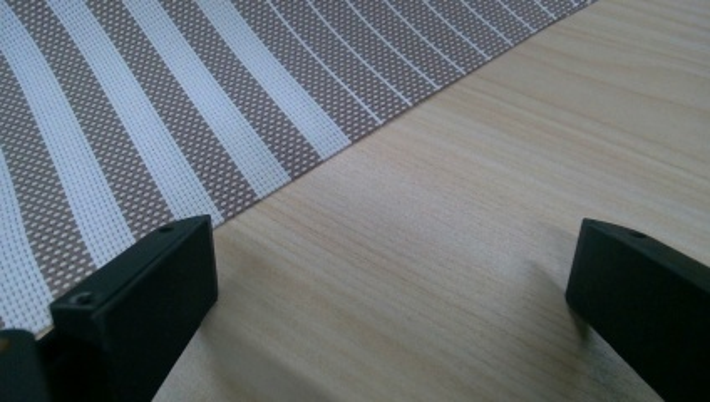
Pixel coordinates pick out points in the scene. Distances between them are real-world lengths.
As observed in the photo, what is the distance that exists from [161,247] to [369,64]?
0.101 metres

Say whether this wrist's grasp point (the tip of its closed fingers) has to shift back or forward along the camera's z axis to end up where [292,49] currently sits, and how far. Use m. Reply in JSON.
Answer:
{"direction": "forward", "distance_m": 0.027}

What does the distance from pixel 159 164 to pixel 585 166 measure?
136 millimetres

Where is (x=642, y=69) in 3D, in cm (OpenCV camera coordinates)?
(10.8, -4.9, 13.6)

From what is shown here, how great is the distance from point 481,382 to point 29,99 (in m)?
0.170

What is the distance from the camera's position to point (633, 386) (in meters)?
0.088

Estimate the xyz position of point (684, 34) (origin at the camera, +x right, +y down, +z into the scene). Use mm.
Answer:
(132, -67, 145)

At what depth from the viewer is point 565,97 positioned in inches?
5.09

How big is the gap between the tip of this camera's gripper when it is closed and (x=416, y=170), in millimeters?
20

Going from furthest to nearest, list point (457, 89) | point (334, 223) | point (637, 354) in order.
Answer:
point (457, 89) > point (334, 223) > point (637, 354)

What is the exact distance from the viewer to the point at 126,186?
111 mm

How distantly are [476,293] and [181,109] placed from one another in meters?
0.112

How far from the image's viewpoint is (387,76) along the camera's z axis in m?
0.133

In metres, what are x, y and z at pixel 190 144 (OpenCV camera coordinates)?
(-0.054, -0.018, 0.118)

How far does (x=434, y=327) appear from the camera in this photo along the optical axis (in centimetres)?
9.4

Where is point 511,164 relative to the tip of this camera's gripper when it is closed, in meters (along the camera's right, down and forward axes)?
(0.041, -0.018, 0.004)

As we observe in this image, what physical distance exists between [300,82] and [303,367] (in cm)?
9.4

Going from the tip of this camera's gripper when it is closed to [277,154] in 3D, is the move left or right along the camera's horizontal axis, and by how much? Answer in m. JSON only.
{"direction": "left", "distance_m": 0.034}

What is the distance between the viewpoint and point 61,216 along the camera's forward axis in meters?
0.107

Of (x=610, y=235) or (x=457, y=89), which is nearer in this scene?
(x=610, y=235)

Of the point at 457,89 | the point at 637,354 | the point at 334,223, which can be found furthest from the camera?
the point at 457,89

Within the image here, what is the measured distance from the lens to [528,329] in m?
0.093

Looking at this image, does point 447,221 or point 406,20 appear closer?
point 447,221

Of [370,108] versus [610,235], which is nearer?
[610,235]

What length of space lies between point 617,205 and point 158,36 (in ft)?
0.568

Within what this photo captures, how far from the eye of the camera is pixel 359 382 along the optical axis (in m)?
0.088

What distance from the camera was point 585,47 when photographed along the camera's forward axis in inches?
5.56
